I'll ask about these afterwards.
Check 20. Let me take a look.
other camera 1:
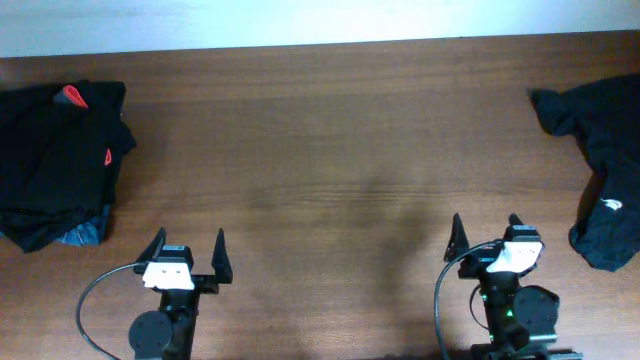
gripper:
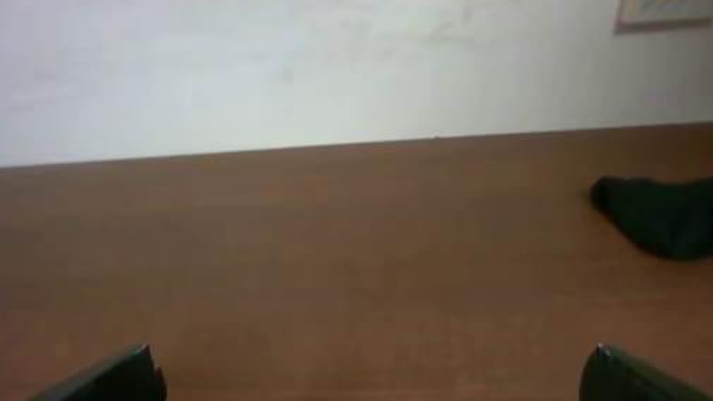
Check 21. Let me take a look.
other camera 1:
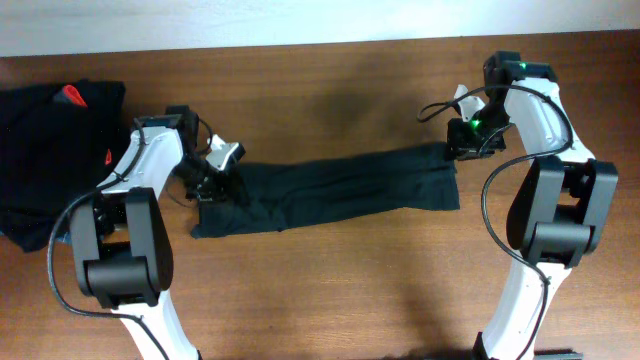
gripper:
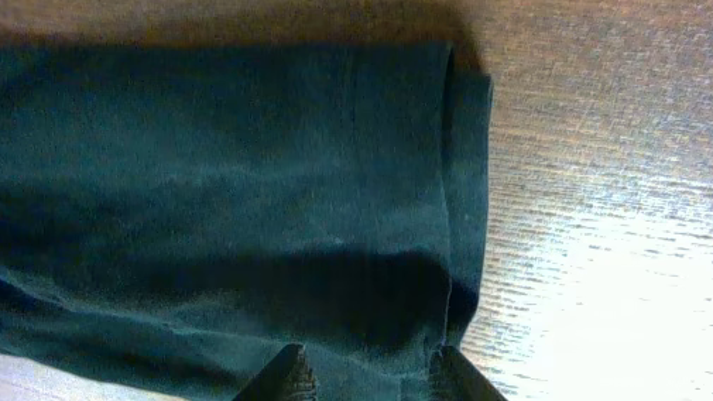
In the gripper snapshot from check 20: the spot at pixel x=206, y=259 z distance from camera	43.2 centimeters.
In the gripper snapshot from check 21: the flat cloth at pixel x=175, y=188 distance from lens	14.4 centimeters.
